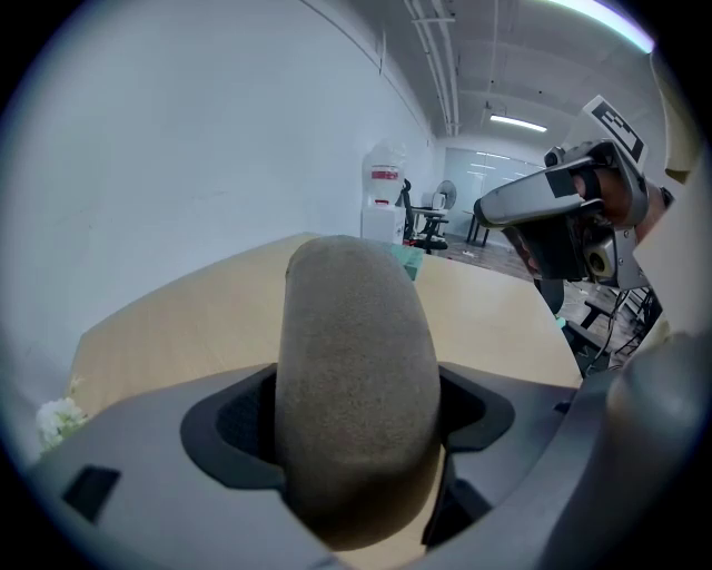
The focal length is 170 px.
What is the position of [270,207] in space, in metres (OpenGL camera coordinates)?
(-0.397, 0.342, -0.693)

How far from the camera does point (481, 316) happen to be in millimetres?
305

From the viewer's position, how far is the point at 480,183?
3962 millimetres

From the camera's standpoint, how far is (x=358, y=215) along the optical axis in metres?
1.386

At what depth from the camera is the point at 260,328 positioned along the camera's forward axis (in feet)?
0.908

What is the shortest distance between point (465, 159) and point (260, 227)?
594.1 centimetres

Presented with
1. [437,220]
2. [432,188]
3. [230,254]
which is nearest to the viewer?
[230,254]

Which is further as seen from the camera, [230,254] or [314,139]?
[314,139]

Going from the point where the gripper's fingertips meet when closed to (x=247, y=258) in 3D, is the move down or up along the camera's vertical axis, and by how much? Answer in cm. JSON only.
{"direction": "up", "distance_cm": 14.0}

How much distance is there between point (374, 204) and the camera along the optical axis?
4.472 feet

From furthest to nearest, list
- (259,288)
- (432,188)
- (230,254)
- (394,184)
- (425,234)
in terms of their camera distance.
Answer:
(432,188) > (425,234) > (394,184) > (230,254) > (259,288)

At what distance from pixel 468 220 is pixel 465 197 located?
2.392 feet

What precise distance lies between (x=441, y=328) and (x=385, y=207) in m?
1.256

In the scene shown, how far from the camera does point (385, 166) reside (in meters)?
1.168

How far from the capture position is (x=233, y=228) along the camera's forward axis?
22.55 inches

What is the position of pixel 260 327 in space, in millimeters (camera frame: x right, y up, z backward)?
(-176, -84, -279)

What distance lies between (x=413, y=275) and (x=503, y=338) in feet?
0.831

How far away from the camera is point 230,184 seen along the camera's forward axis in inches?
19.82

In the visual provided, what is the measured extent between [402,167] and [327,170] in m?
0.661

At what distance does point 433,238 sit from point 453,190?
11.714ft

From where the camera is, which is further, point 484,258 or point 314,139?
point 484,258

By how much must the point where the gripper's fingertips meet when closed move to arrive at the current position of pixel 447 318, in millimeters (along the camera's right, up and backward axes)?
(169, -19, -194)

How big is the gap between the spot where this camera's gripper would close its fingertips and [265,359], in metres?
0.194

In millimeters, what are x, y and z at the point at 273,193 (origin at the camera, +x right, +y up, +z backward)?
(-385, 408, -677)

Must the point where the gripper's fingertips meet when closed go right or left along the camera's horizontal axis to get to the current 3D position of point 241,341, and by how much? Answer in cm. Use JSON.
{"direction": "left", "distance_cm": 20.4}

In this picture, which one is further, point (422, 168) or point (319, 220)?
point (422, 168)

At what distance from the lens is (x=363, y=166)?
122.5 cm
